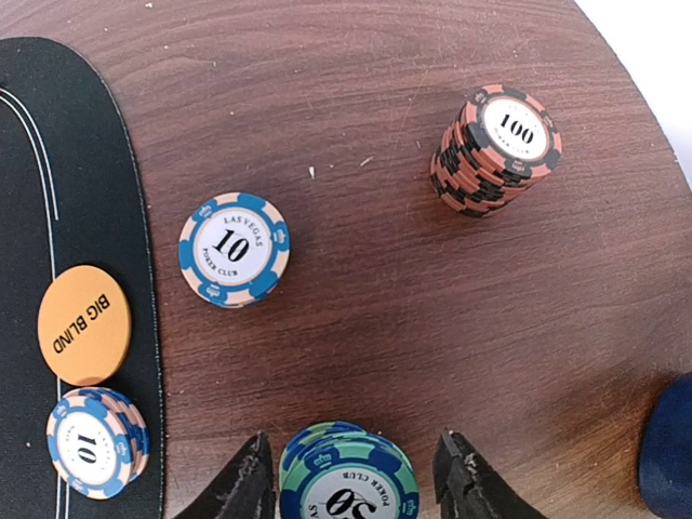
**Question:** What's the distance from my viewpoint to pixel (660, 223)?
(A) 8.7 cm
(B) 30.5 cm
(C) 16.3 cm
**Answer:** C

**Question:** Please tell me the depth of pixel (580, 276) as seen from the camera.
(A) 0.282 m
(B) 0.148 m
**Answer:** B

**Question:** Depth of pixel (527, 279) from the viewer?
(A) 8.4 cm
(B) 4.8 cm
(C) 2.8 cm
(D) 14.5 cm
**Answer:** D

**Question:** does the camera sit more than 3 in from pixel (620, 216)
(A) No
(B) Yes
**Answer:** B

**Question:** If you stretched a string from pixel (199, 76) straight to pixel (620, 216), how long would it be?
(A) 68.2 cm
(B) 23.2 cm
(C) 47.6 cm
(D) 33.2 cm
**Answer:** B

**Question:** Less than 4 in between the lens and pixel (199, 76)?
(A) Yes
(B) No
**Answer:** B

